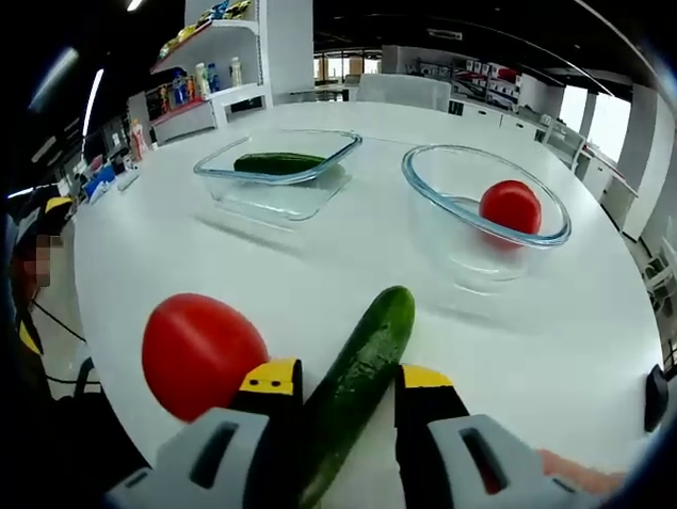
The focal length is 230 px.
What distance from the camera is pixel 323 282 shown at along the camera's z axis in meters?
0.170

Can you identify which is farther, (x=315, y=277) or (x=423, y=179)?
(x=423, y=179)

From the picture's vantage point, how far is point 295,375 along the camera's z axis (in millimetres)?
85

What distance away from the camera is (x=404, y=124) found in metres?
0.522

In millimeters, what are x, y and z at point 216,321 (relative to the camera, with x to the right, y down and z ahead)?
(-56, 30, 88)

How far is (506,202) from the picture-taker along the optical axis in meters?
0.154

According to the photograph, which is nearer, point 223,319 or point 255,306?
point 223,319

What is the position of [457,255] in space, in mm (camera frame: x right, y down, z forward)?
(106, 1, 180)

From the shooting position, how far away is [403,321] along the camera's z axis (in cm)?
10.9

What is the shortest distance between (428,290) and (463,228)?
94 millimetres

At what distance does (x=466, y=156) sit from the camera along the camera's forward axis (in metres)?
0.208

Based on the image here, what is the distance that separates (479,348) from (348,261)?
0.397ft

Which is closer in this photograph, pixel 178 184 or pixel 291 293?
pixel 291 293

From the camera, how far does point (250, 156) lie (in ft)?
0.895

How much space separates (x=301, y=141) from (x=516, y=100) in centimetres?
800.6

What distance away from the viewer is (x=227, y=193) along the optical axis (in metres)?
0.277

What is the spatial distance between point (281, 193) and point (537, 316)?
0.298m
